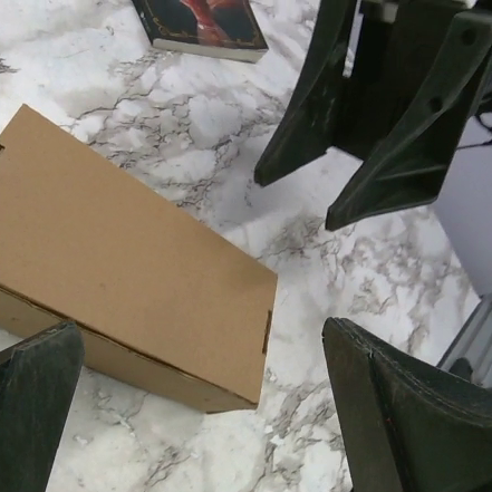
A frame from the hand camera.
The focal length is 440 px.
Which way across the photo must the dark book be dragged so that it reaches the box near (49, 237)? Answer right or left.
left

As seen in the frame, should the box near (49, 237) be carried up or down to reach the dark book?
up

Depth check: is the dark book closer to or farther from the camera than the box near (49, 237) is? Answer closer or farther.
farther

